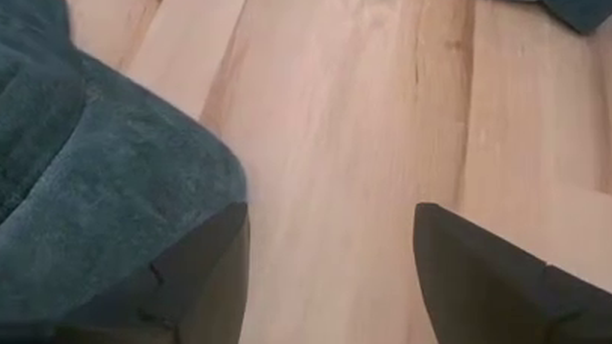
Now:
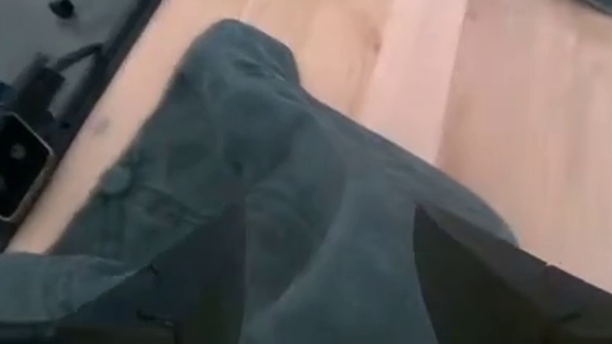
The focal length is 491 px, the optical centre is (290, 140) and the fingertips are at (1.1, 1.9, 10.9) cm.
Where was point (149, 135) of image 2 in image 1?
out of view
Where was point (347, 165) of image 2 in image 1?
[80, 117]
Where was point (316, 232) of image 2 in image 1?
[19, 187]
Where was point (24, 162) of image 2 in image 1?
out of view
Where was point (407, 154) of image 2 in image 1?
[165, 106]
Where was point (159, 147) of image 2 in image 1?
out of view
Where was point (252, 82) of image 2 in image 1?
out of view
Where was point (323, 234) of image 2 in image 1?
[27, 190]
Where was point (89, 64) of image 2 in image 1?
out of view
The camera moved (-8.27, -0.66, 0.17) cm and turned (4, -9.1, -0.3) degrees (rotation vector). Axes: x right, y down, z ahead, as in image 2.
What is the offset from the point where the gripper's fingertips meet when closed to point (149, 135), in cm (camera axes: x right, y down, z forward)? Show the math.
Match in image 1: out of view, so can't triangulate
Depth by eye ~ 26.6 cm
Right of the camera = (x - centre x) * depth / focal length = (149 - 290) * 26.6 / 491 = -7.6 cm
Down from the camera = (y - centre y) * depth / focal length = (135 - 140) * 26.6 / 491 = -0.3 cm
From the fingertips = (right, down, depth) - fingertips = (-7.6, -0.3, 26.6) - (1.1, 1.9, 10.9) = (-8.7, -2.2, 15.7) cm
Would the fingertips close on that exact spot? no
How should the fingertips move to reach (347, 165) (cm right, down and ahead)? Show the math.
Match in image 1: (80, 117)
Lens distortion: small
Corrected for the turn = (80, 117) rotated by (-4, 9.1, 0.3) degrees = (167, 151)
Disparity in x = 167 - 347 = -180 px
Pixels from centre = 167 - 290 = -123 px
Depth = (focal length * move right - pixels from centre * move ahead) / disparity = (491 * (-8.27) - (-123) * 0.17) / (-180) = (-4060.57 - (-20.91)) / (-180) = -4039.66 / (-180) = 22.4 cm
Right of the camera = (x - centre x) * depth / focal length = (347 - 290) * 22.4 / 491 = 2.6 cm
Down from the camera = (y - centre y) * depth / focal length = (165 - 140) * 22.4 / 491 = 1.1 cm
From the fingertips = (right, down, depth) - fingertips = (2.6, 1.1, 22.4) - (1.1, 1.9, 10.9) = (1.5, -0.8, 11.5) cm
Would the fingertips close on that exact spot? no
